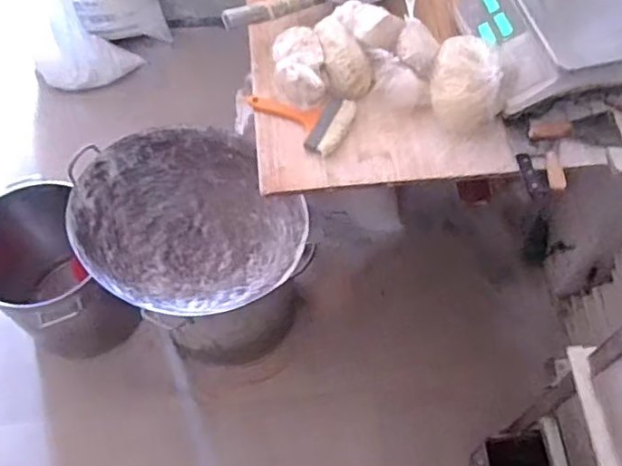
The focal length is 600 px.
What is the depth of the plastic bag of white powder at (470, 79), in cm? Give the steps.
Endpoints: (467, 34), (467, 135)
Physical span ≈ 18.9 cm
Span in the image = 135 - 34 = 101 px
Distance from the camera = focal length * physical span / span in the image = 600 * 18.9 / 101 = 112.3 cm
